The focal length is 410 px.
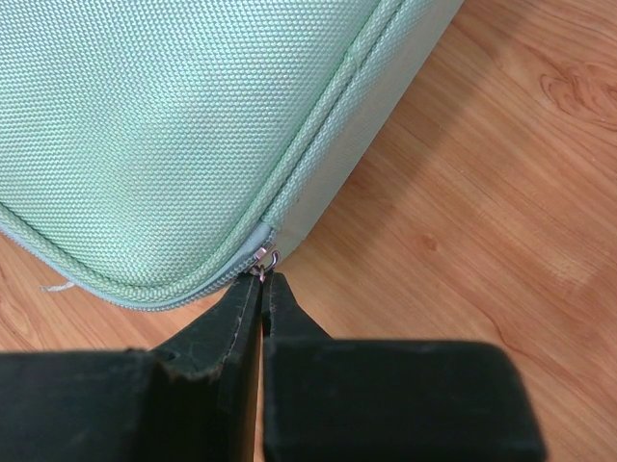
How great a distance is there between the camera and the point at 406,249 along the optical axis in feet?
0.693

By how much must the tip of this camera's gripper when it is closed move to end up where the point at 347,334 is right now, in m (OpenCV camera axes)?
(0.036, 0.035, 0.063)

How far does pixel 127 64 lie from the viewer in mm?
126

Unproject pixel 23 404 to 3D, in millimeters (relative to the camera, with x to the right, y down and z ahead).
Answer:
(-21, 13, 29)

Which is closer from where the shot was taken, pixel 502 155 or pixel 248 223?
pixel 248 223

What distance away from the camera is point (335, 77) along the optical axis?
127mm

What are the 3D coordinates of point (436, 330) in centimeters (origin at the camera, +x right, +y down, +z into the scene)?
(6.3, 4.9, 20.8)

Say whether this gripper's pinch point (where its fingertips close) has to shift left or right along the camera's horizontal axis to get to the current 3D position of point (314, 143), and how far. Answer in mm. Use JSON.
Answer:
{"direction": "right", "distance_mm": 18}

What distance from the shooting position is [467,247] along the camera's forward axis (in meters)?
0.209

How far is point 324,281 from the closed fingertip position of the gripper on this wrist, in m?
0.070

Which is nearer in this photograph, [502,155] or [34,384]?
[34,384]

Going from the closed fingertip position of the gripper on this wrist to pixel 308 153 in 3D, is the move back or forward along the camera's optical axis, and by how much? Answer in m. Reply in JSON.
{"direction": "back", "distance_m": 0.022}

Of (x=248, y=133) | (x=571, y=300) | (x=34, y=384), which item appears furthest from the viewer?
(x=571, y=300)

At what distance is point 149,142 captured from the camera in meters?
0.124

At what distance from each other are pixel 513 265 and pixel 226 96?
160 mm

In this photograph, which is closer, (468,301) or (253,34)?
(253,34)

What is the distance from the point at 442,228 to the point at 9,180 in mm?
184

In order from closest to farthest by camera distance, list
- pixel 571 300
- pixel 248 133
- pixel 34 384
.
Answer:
pixel 34 384 → pixel 248 133 → pixel 571 300

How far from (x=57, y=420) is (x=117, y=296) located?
0.333ft

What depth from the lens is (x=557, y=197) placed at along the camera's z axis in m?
0.206

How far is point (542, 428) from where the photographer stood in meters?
0.202

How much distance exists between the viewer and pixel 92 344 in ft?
0.735

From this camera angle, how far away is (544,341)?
0.204 m

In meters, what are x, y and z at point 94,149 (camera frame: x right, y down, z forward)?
(-0.067, -0.026, 0.124)

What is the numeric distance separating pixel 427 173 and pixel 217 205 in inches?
4.96

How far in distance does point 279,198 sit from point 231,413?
7.4cm

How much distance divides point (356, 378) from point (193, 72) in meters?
0.117
